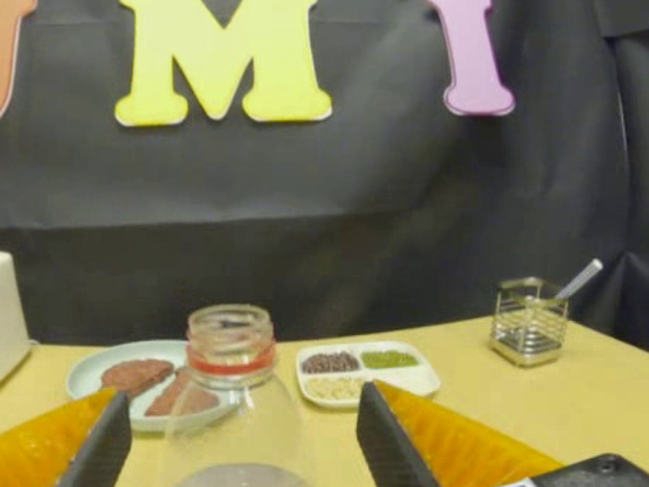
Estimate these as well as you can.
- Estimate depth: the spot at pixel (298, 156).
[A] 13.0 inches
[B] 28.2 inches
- [B]
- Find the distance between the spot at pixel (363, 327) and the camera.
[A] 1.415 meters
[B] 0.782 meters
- [B]
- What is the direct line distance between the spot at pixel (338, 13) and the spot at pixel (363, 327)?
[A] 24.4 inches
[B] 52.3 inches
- [A]
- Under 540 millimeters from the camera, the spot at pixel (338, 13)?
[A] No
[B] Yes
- [A]
